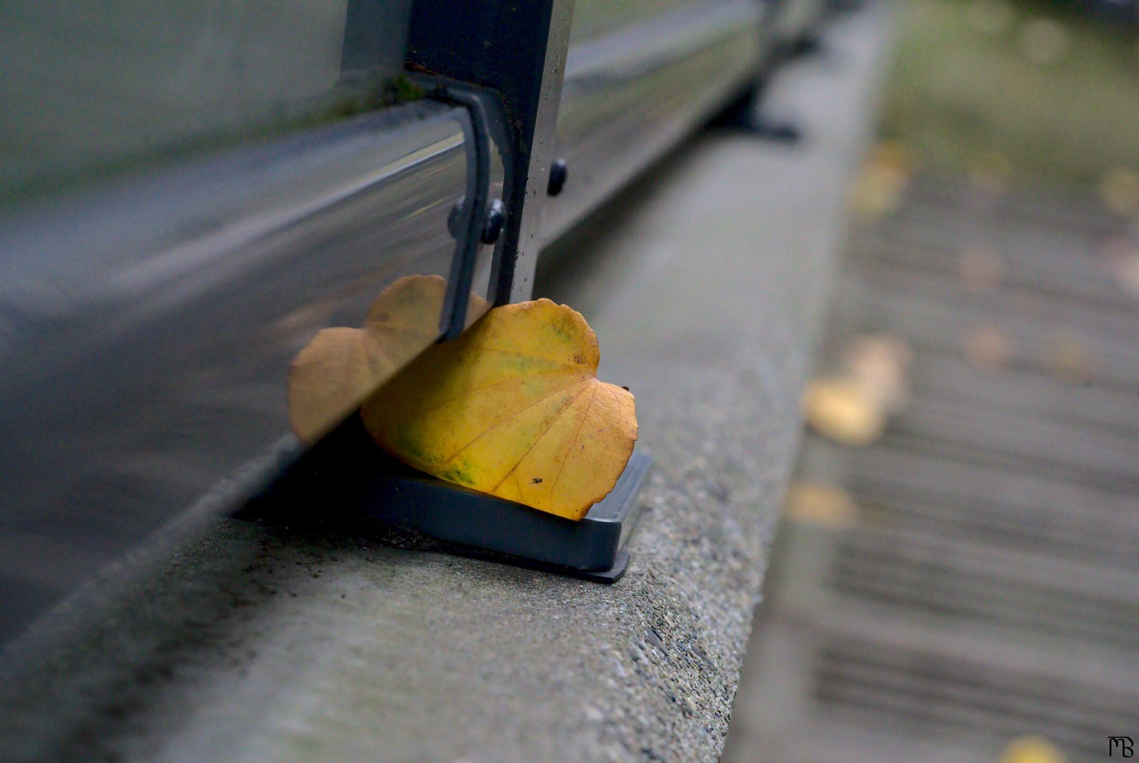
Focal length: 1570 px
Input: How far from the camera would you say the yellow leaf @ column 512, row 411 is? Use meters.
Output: 0.376
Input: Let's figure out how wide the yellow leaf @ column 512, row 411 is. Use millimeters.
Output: 63
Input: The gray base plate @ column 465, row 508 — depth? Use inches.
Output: 14.9
